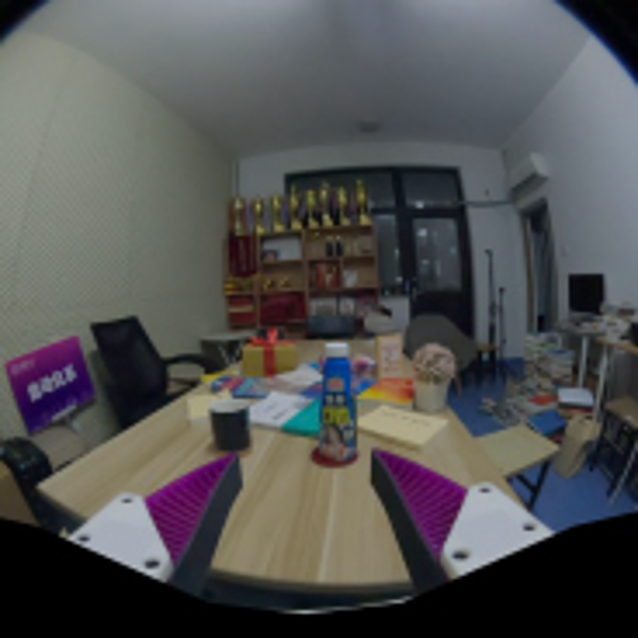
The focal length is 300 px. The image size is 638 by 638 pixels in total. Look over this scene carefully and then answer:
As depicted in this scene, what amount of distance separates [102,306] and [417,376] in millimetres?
2006

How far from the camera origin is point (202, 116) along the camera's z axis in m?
2.47

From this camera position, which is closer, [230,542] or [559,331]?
[230,542]

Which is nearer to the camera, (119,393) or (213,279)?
(119,393)

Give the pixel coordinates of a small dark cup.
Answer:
[227,424]

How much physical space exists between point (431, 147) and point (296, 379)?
3.90 meters

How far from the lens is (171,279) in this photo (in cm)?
254.7

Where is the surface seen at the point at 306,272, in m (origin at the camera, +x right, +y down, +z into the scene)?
(-0.137, -0.543, 3.473)

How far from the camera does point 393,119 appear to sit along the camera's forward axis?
2874mm

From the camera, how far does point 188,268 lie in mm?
2835

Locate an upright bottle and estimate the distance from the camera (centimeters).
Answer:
(338,403), 50.6 centimeters

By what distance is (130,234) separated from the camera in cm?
195.6

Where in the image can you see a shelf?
(306,247)

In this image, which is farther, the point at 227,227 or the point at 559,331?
the point at 227,227

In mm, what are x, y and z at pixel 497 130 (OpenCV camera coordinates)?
(2256, -2413, 2686)

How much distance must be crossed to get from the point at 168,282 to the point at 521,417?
10.038ft

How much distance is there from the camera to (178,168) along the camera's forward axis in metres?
2.50

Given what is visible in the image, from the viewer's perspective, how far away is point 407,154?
137.89 inches

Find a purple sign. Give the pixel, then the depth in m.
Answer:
(57, 386), 1.193 m

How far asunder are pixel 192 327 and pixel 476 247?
357.2cm

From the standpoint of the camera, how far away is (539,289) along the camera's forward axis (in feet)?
10.63

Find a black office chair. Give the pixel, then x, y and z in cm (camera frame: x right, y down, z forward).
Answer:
[140, 365], at (-109.7, 27.4, 161.8)

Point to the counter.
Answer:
(299, 507)
